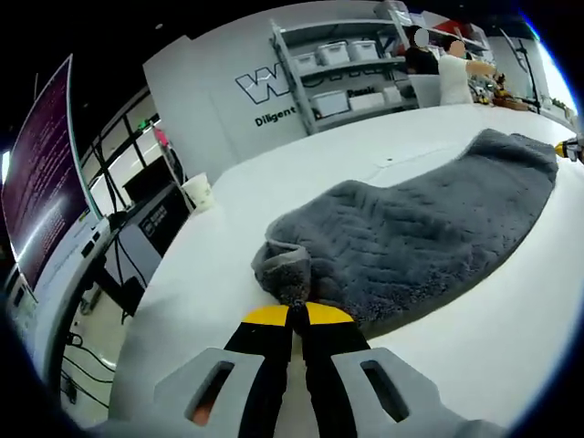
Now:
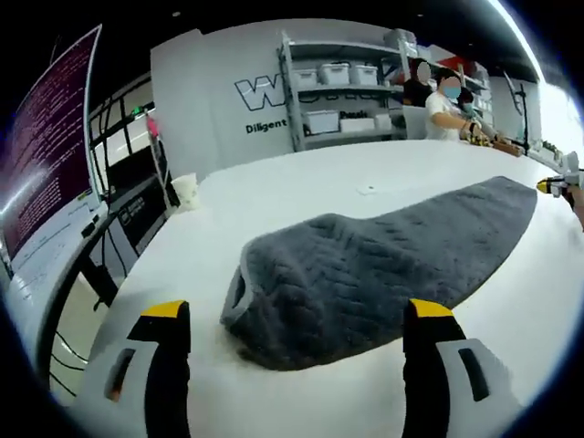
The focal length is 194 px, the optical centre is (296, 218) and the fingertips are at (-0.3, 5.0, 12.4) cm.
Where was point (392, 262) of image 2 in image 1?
[421, 227]
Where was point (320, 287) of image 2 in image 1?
[347, 258]
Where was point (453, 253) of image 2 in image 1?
[485, 213]
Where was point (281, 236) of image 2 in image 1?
[304, 212]
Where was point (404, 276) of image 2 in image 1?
[436, 241]
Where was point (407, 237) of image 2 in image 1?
[434, 200]
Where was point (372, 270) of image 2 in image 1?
[401, 237]
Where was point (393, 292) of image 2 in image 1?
[425, 257]
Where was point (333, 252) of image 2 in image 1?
[358, 221]
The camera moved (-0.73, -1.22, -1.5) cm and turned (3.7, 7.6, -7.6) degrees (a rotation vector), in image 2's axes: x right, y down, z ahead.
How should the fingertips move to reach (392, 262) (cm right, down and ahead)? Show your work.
Match in image 1: (421, 227)
Lens distortion: too large to triangulate
Depth by eye ≈ 17.2 cm
Right of the camera ≈ 9.6 cm
Down from the camera ≈ 4.3 cm
Offset = (right, down, depth) - fingertips = (9.6, 4.3, 17.2) - (-0.3, 5.0, 12.4) = (9.9, -0.7, 4.8) cm
Between the fingers? no
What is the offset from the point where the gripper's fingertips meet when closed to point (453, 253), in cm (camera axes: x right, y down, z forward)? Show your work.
Match in image 1: (485, 213)
Lens distortion: too large to triangulate
Depth by eye ≈ 16.5 cm
Right of the camera ≈ 18.1 cm
Down from the camera ≈ 3.9 cm
Offset = (right, down, depth) - fingertips = (18.1, 3.9, 16.5) - (-0.3, 5.0, 12.4) = (18.4, -1.1, 4.1) cm
Between the fingers? no
